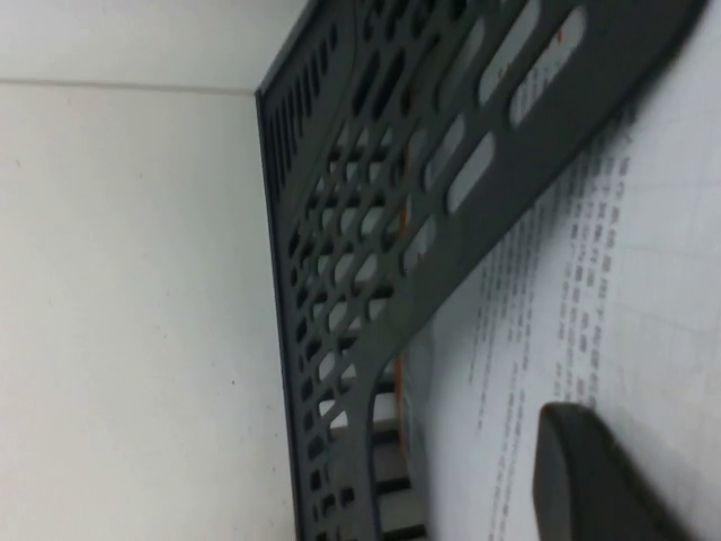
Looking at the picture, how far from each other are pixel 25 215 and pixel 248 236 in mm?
111

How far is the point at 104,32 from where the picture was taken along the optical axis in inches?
12.02

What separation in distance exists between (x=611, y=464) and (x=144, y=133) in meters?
0.33

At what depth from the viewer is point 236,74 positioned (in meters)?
0.36

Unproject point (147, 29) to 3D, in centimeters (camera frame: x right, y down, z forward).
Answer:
(-9.3, -11.1, 30.6)

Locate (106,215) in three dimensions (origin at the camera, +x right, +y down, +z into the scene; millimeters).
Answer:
(-128, -33, 351)

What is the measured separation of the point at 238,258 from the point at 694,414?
31.1cm

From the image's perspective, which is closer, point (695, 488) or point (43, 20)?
point (695, 488)

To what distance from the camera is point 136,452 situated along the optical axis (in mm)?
337

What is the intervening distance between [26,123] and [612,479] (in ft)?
1.12

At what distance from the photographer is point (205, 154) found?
0.38 metres

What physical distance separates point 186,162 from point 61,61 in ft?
0.25

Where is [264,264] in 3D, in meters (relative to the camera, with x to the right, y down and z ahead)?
(-0.052, -0.009, 0.382)

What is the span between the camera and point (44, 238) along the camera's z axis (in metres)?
0.34

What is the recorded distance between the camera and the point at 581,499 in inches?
3.17

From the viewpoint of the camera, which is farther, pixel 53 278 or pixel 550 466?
pixel 53 278

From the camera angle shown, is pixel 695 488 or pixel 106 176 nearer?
pixel 695 488

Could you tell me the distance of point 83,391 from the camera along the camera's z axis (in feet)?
1.09

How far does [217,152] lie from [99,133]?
0.202ft

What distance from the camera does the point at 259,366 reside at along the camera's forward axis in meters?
0.37

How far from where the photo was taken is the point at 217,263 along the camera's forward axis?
1.217ft
